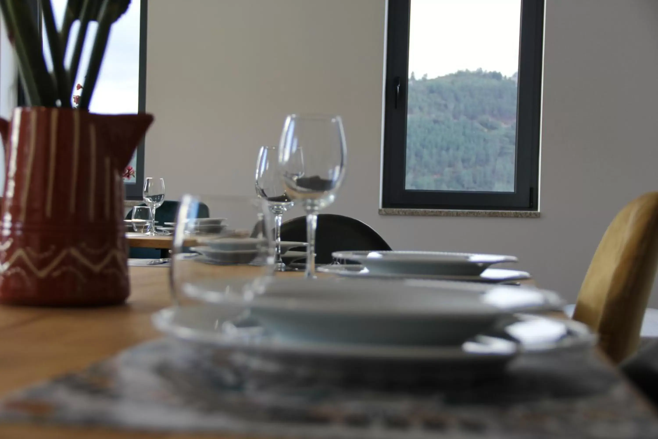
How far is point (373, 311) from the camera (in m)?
0.390
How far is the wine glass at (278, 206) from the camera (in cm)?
115.3
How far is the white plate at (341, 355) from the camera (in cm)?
36.6
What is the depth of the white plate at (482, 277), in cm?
89.0
